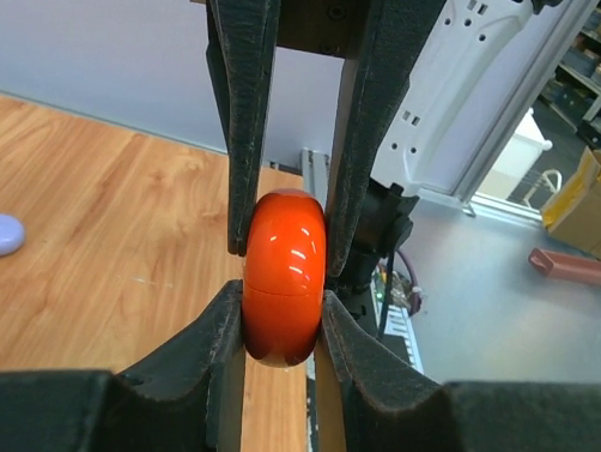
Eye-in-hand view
Prompt: Is the distance from the camera to the point at (139, 440) smaller than the distance from the camera to the point at (382, 164)? Write 1 for yes and 0 for no.
Response: 1

Prompt: Is the distance from the camera to the point at (291, 273) smaller than the distance from the camera to the point at (401, 287)? Write 1 for yes and 0 for no.
Response: 1

Prompt: Is the distance from the camera to the point at (261, 42) smaller than the distance from the camera to the point at (12, 139)? Write 1 for yes and 0 for no.
Response: 1

